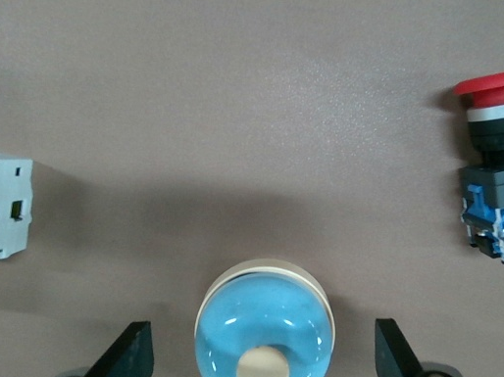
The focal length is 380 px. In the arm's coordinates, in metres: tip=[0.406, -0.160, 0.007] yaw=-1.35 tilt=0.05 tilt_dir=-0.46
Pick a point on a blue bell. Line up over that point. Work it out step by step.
Blue bell: at (265, 350)
Going straight down, the gripper lands at: (263, 327)
Error right in the image: about 0.001 m
Error up in the image: about 0.001 m
Image right, in the arm's axes = (cos(yaw), sin(yaw)) = (cos(-1.35), sin(-1.35)) = (0.219, -0.976)
Image up, in the arm's axes = (-sin(yaw), cos(yaw)) = (0.976, 0.219)
Move = error right * image right + error up * image up = 0.001 * (0.219, -0.976) + 0.001 * (0.976, 0.219) = (0.001, -0.001) m
Target = tip + move = (0.406, -0.160) + (0.001, -0.001) = (0.407, -0.161) m
Length of the move = sqrt(0.001^2 + (-0.001)^2) = 0.001 m
Already lined up (within 0.02 m)? 0.001 < 0.02, so yes
